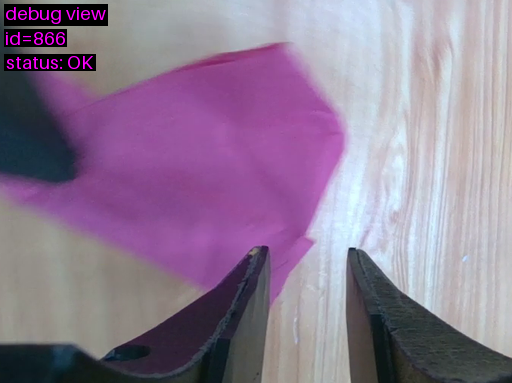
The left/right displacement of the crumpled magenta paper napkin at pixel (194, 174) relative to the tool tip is 2 inches to the left.
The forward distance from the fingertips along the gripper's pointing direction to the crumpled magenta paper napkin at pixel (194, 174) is 2 inches.
